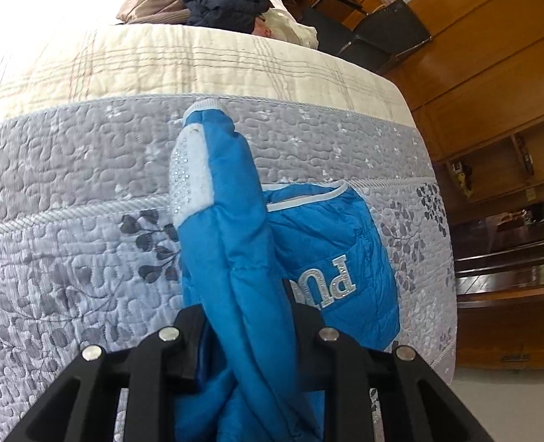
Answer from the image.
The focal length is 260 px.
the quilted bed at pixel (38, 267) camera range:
0.199 m.
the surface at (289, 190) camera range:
0.357 m.
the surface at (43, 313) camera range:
0.191 m.
